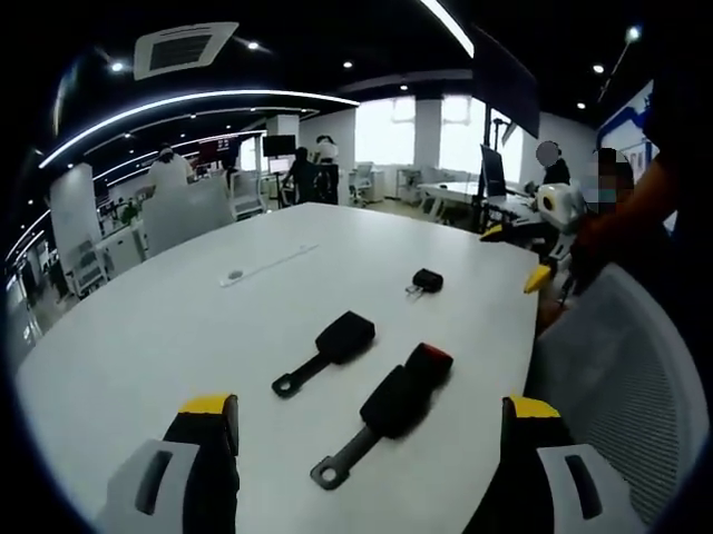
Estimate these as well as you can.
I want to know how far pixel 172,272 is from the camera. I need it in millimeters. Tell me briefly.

Pixel 172,272 lies at roughly 535 millimeters from the camera.

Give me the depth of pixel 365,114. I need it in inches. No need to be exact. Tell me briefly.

The range from the camera to pixel 365,114 is 173 inches.

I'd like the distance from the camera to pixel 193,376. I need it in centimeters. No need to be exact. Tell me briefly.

From the viewpoint of this photo, pixel 193,376 is 25 centimeters away.

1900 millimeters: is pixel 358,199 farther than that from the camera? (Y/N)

Y.

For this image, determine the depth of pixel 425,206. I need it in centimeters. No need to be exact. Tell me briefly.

The range from the camera to pixel 425,206 is 242 centimeters.

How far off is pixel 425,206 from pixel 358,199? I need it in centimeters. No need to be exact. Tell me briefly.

As the crow flies, pixel 358,199 to pixel 425,206 is 222 centimeters.

